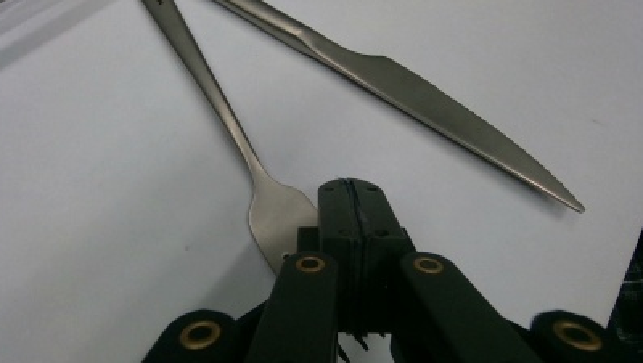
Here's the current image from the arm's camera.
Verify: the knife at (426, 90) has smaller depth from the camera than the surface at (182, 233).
no
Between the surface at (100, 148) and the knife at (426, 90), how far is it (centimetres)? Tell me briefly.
Measured in 3D, the distance from the knife at (426, 90) to the surface at (100, 148) is 12.9 cm.
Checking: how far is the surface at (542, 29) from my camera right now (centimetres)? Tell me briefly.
In camera coordinates, the surface at (542, 29) has a depth of 17.5 cm.
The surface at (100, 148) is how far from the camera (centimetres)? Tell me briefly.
Looking through the camera, the surface at (100, 148) is about 12.7 cm away.
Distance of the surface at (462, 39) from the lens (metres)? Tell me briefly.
The camera is separated from the surface at (462, 39) by 0.167 m.
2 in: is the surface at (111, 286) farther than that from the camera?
yes
